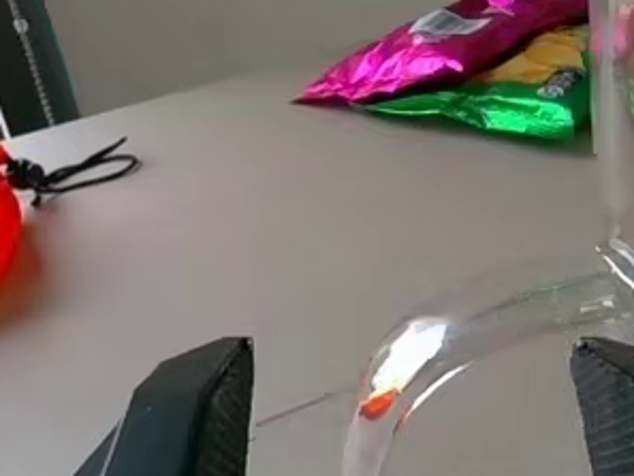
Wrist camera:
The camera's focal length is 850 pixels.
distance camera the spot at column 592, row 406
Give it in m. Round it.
0.10 m
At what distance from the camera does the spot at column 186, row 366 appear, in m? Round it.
0.09 m
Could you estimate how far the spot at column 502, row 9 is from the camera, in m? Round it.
0.44 m
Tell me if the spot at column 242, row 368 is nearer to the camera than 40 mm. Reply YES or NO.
NO
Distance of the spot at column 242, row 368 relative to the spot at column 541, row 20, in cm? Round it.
37 cm
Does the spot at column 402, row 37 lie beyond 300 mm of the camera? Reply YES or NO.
YES
